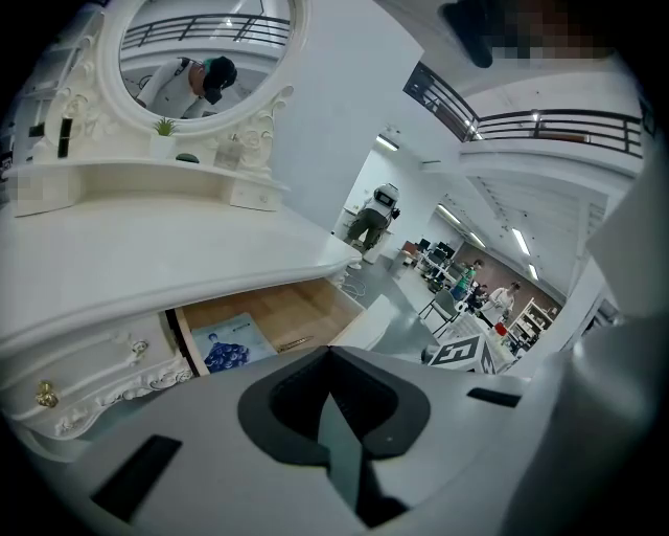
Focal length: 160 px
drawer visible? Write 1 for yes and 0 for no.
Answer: 1
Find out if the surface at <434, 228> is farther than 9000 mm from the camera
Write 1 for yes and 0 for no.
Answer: 0
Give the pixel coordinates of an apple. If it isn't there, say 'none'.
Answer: none
